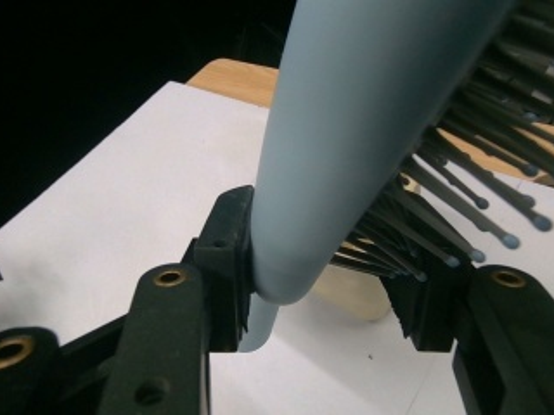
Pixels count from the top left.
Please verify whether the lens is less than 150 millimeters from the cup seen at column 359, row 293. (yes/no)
No
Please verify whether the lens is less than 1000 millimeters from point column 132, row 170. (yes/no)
Yes
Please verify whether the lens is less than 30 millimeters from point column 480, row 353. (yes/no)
No
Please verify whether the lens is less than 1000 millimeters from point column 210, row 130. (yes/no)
Yes
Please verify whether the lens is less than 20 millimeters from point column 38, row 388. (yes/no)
No
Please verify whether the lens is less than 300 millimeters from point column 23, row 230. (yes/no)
No
